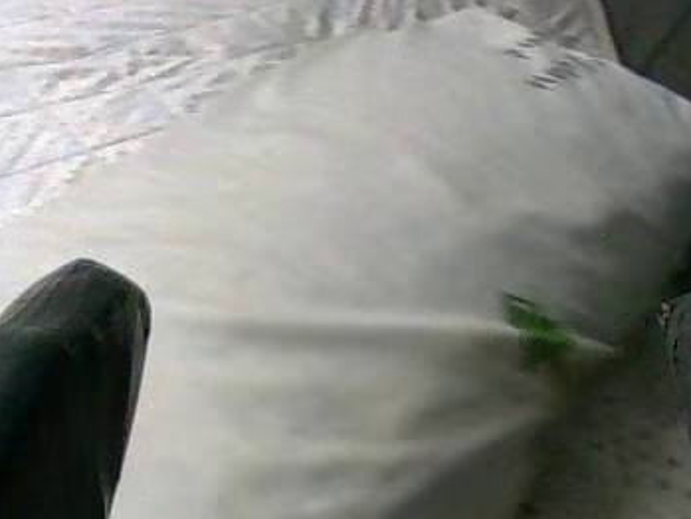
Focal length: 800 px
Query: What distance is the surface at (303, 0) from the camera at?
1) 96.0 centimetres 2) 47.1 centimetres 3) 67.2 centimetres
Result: 1
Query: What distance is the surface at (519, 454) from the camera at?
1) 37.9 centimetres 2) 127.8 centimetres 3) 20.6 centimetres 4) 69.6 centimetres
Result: 1
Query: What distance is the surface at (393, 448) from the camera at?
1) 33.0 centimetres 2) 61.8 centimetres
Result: 1
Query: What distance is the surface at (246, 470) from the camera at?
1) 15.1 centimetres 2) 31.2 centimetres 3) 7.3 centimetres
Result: 2
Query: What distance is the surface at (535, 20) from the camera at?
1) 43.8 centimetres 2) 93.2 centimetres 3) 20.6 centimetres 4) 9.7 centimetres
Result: 2
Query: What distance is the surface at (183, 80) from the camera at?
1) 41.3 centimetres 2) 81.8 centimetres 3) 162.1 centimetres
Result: 2
